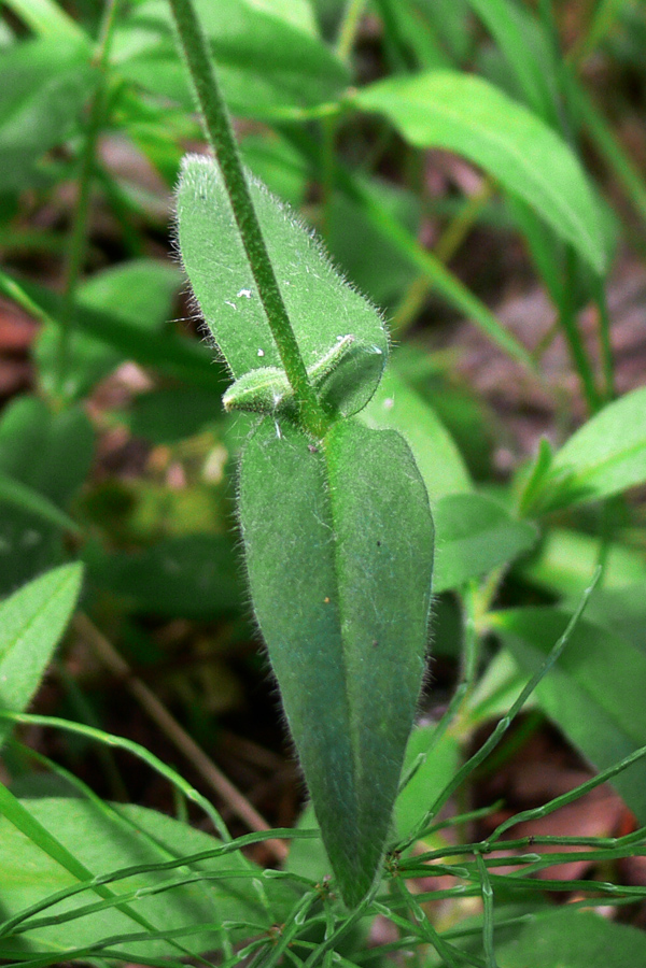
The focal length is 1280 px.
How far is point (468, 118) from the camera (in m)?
0.194
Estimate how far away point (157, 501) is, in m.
0.230
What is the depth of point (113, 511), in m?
0.228
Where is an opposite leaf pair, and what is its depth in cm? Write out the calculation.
Location: (323, 518)
Opposite edges: (253, 185), (366, 890)
Size in pixels = √((366 - 253)² + (890 - 185)²) = 714 px
True size ≈ 7.5 cm
Distance = focal length · true size / size in pixels = 1280 · 7.5 / 714 = 13.4 cm
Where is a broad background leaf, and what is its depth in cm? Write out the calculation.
Location: (495, 146)
Opposite edges: (394, 77), (603, 239)
Size in pixels = √((603 - 394)² + (239 - 77)²) = 264 px
True size ≈ 3.9 cm
Distance = focal length · true size / size in pixels = 1280 · 3.9 / 264 = 18.9 cm
